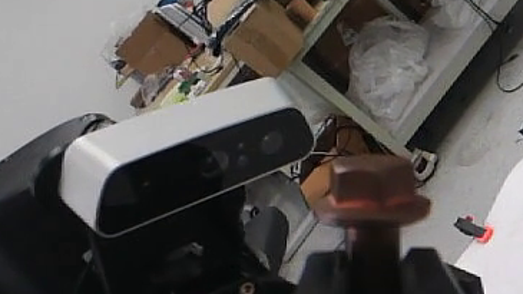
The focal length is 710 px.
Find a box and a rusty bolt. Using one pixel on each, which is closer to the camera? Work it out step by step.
Box: pixel (154, 48), depth ≈ 321.4 cm
Rusty bolt: pixel (374, 188), depth ≈ 10.6 cm
Depths: 10.6 < 321.4
Answer: rusty bolt
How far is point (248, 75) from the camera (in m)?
2.37
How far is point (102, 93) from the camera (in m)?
3.71
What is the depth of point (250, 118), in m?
0.16
